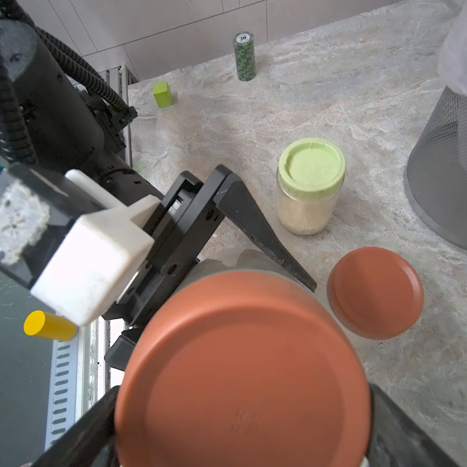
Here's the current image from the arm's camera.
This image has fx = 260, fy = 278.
Comparing the rust-red lid at 244,385 and the pale green lid at 312,161, the smaller distance from the camera belongs to the rust-red lid.
The width across the pale green lid at 312,161 works out to 8.0 cm.
